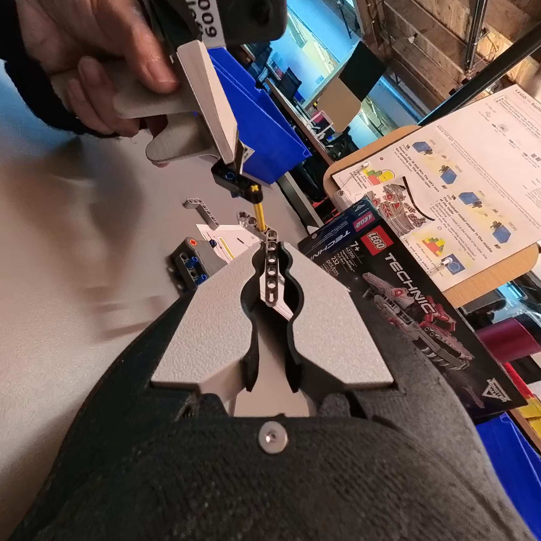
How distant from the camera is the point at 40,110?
0.164 m

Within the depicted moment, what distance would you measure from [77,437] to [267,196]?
463 mm

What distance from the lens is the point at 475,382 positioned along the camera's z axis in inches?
11.48

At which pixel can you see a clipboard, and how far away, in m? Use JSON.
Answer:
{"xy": [455, 178], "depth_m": 0.444}

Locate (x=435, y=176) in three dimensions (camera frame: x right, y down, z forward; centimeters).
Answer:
(30.6, -17.5, 45.1)

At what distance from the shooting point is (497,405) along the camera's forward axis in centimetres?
28.5

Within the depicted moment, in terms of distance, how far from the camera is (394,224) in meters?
0.440

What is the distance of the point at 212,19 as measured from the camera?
0.188 m

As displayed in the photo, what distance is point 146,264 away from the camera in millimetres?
187

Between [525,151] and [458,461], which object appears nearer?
[458,461]

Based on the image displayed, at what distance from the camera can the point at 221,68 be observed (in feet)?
1.523

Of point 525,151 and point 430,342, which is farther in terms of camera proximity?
point 525,151

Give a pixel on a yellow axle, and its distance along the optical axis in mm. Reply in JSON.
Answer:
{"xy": [259, 215], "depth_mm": 142}

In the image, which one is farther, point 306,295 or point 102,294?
point 102,294

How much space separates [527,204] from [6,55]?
660 mm

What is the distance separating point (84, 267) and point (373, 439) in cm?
17.3

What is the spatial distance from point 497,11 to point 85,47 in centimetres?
549.0

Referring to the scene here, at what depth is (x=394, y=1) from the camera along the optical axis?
4.563m

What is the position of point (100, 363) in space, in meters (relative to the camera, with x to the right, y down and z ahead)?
(-0.089, 0.048, 0.131)
